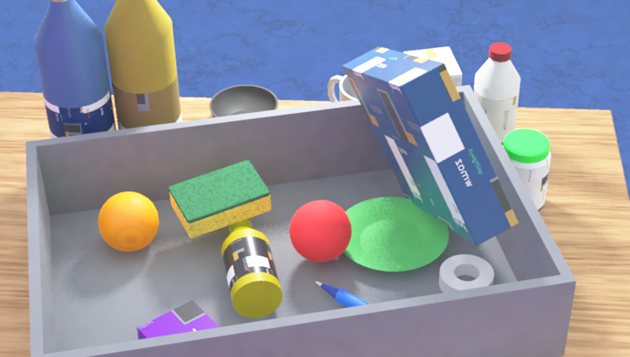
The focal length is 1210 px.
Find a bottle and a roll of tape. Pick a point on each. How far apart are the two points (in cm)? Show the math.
Bottle: at (498, 89), depth ≈ 165.7 cm
Roll of tape: at (465, 268), depth ≈ 151.9 cm
Gap in the image plane ≈ 24.3 cm
Depth gap = 165.7 - 151.9 = 13.8 cm
Distance = √(gap in the image plane² + depth gap²) = √(24.3² + 13.8²) = 27.9 cm
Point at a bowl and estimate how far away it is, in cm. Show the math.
Position in the image: (242, 100)
Opposite edges: (209, 103), (274, 95)
Size in pixels = √((274 - 209)² + (103 - 95)²) = 65 px
True size ≈ 9.7 cm
Depth = focal length · true size / size in pixels = 1210 · 9.7 / 65 = 180.6 cm
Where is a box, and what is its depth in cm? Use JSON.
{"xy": [431, 141], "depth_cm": 133.1}
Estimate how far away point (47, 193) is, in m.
1.605
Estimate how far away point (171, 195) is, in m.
1.544
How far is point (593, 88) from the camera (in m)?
2.976
